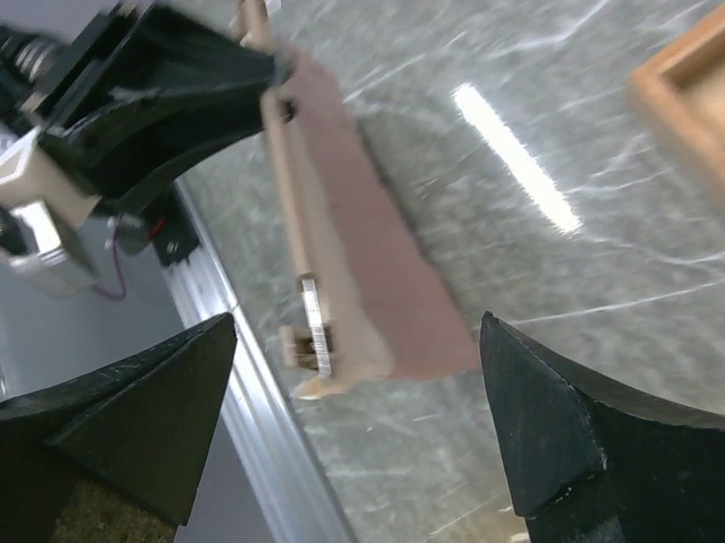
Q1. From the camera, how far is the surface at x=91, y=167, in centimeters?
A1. I'd estimate 22.3 cm.

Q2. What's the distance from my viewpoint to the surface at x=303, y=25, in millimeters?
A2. Maybe 543 mm.

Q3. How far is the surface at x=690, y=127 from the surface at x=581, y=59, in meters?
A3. approx 0.129 m

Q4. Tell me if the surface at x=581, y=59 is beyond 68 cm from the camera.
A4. No

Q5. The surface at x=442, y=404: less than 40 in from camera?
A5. Yes

